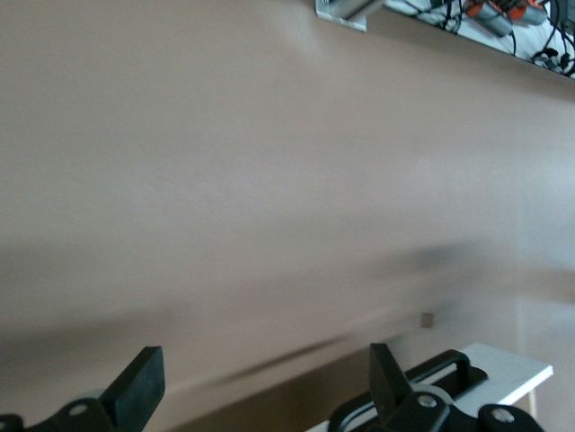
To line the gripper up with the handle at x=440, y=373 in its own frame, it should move 16.3 centimetres to the right and 10.9 centimetres down.
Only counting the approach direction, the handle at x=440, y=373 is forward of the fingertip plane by 17.8 centimetres.
